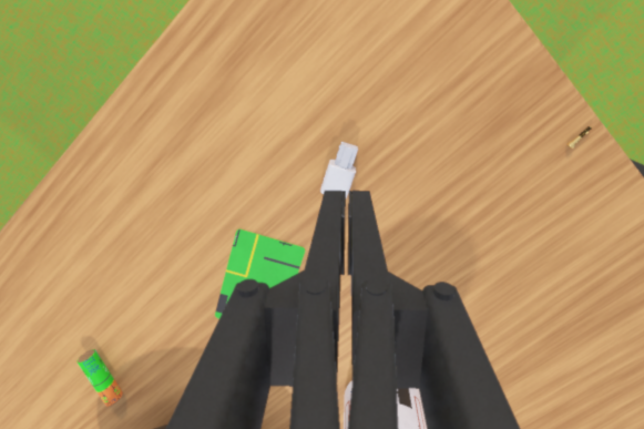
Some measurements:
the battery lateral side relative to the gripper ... Left.
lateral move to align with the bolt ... 15.4 centimetres right.
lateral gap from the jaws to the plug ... 0.5 centimetres left.
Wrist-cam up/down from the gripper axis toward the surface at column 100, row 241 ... Down.
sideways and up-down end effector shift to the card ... 6.8 centimetres left and 10.0 centimetres down.
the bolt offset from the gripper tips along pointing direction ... 11.0 centimetres.
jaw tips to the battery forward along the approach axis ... 9.9 centimetres.
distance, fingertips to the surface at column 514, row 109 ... 16.0 centimetres.
